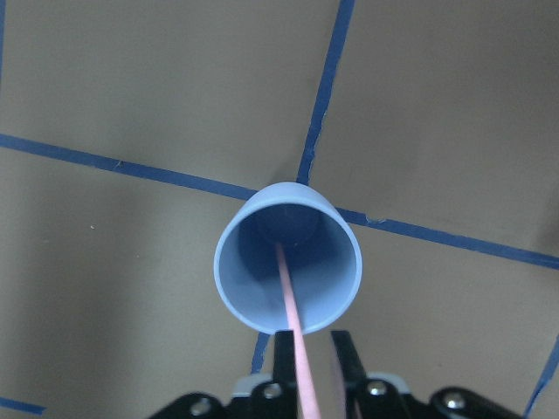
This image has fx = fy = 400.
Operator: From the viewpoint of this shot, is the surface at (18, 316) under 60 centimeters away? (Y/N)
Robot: Y.
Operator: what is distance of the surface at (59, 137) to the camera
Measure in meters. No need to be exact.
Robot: Approx. 0.31 meters.
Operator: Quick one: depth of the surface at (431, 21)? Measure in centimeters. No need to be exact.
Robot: Approx. 28 centimeters.
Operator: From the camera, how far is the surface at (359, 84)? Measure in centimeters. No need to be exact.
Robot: Approx. 29 centimeters.
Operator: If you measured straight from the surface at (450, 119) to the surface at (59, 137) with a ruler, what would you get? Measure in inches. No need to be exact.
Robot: Approx. 12 inches.
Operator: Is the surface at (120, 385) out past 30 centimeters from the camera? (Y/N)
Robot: Y.
